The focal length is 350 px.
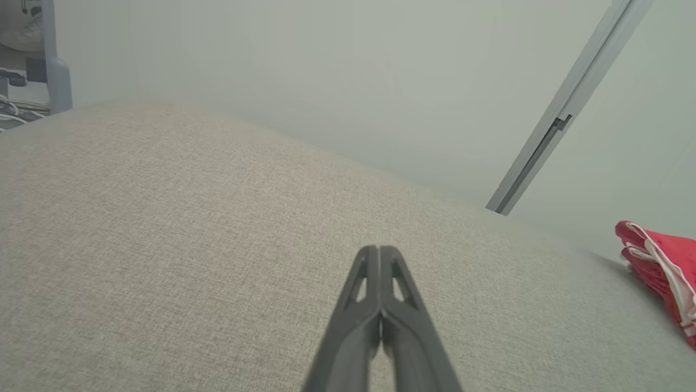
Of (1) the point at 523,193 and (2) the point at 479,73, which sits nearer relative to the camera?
(2) the point at 479,73

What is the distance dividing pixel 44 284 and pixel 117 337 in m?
0.06

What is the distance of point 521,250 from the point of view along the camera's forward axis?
0.37 metres

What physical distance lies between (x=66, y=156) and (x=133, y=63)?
1.748 feet

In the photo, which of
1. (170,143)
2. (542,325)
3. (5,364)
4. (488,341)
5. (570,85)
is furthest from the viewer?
(570,85)

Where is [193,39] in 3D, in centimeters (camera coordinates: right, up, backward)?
(-28.6, 29.0, -70.4)

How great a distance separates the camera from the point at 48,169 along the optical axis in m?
0.28

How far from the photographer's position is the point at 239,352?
0.600ft

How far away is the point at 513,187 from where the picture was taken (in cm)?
77.0

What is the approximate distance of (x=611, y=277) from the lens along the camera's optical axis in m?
0.40

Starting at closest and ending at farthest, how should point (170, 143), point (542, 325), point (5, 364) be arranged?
1. point (5, 364)
2. point (542, 325)
3. point (170, 143)

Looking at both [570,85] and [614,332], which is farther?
[570,85]

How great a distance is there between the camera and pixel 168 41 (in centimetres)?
71.1

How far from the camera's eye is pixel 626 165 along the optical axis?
2.318 ft

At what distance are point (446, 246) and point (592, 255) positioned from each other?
274mm

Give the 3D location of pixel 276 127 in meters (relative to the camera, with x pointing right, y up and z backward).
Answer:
(-0.144, 0.140, -0.753)

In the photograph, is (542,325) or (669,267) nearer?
(542,325)

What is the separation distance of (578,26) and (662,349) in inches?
22.60

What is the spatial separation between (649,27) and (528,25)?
0.775ft

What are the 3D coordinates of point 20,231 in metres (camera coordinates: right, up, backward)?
(-0.195, -0.021, -0.217)

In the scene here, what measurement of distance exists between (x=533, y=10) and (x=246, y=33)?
51.8 centimetres

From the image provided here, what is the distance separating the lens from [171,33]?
70.5 cm

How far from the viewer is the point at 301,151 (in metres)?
0.45
